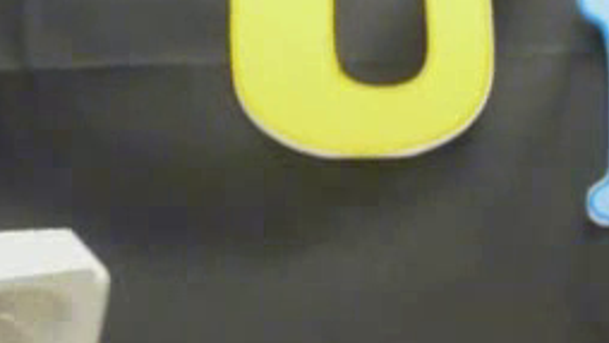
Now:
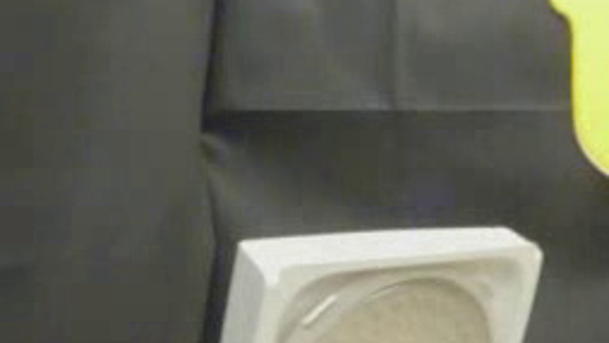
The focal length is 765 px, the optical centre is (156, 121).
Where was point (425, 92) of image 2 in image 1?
[60, 48]
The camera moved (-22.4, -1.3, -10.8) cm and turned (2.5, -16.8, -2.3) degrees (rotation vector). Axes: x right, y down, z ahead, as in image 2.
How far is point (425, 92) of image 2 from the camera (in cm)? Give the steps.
Same point in image 1: (60, 48)
Lens distortion: too large to triangulate
Depth ≈ 105.2 cm
